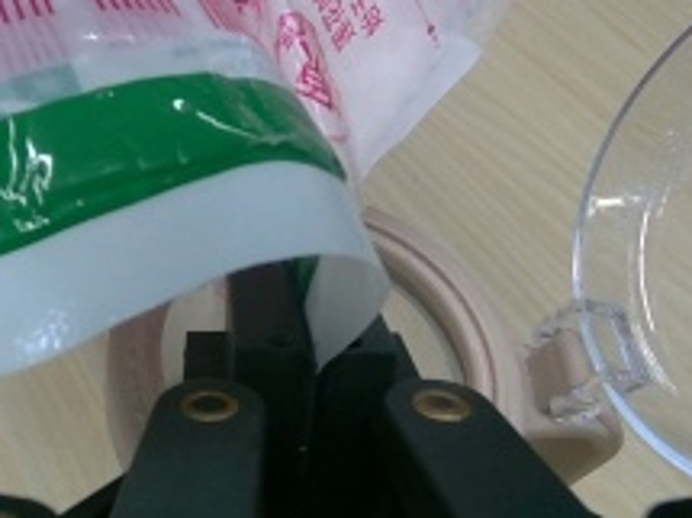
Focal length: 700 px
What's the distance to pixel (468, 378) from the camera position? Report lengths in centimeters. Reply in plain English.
The distance from the camera to pixel (468, 378) is 14.4 cm.
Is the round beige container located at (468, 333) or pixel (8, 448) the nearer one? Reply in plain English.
Looking at the round beige container located at (468, 333) and pixel (8, 448), the camera sits closer to the round beige container located at (468, 333).
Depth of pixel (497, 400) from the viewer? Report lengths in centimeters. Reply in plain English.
In camera coordinates, pixel (497, 400) has a depth of 14.0 cm.
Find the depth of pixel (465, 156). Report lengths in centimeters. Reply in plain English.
The camera is separated from pixel (465, 156) by 32.1 cm.
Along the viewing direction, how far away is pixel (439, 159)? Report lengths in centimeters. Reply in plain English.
Pixel (439, 159) sits 31.6 cm from the camera.
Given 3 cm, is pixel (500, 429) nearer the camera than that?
no
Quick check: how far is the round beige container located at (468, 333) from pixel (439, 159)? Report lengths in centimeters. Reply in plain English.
The straight-line distance between the round beige container located at (468, 333) and pixel (439, 159) is 17.9 cm.
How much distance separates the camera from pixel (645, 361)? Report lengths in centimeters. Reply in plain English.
From the look of it, pixel (645, 361) is 13.3 cm from the camera.
